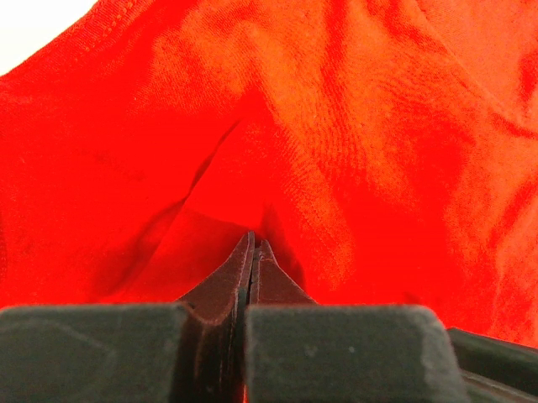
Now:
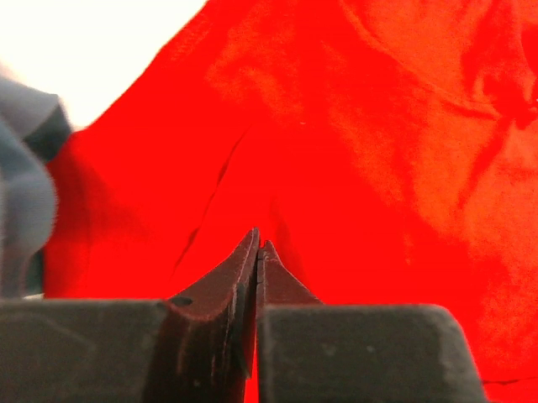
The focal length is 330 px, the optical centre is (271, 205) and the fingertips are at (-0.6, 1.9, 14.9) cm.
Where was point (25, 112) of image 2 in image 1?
out of view
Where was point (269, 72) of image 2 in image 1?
[278, 38]
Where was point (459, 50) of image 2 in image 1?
[519, 49]
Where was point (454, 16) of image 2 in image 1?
[519, 4]
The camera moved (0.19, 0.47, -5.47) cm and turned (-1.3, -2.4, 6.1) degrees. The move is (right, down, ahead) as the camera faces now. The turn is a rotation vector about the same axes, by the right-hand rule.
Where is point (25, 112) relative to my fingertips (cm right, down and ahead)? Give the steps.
Match in image 1: out of view, so can't triangulate
Depth ≈ 13.7 cm
Right of the camera = (x − centre x) × depth / focal length = (25 − 271) × 13.7 / 330 = -10.2 cm
Down from the camera = (y − centre y) × depth / focal length = (112 − 205) × 13.7 / 330 = -3.9 cm
Offset = (right, down, depth) − fingertips = (-10.2, -3.9, 13.7) − (-0.6, 1.9, 14.9) = (-9.6, -5.8, -1.2) cm
Is that point where the fingertips would close? no
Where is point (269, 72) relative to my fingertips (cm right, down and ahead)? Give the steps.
Match in image 1: (278, 38)
Lens distortion: small
Corrected for the turn = (278, 38) rotated by (1.3, 2.4, -6.1) degrees = (274, 28)
Shift in y = 28 − 72 = -44 px
Pixels from centre = 28 − 205 = -177 px
Depth = (focal length × move down − pixels from centre × move ahead) / shift = (330 × 0.47 − (-177) × (-5.47)) / (-44) = (155.1 − 968.19) / (-44) = -813.09 / (-44) = 18.5 cm
Right of the camera = (x − centre x) × depth / focal length = (269 − 271) × 18.5 / 330 = -0.1 cm
Down from the camera = (y − centre y) × depth / focal length = (72 − 205) × 18.5 / 330 = -7.5 cm
Offset = (right, down, depth) − fingertips = (-0.1, -7.5, 18.5) − (-0.6, 1.9, 14.9) = (0.5, -9.4, 3.6) cm
Is that point where the fingertips would close? no
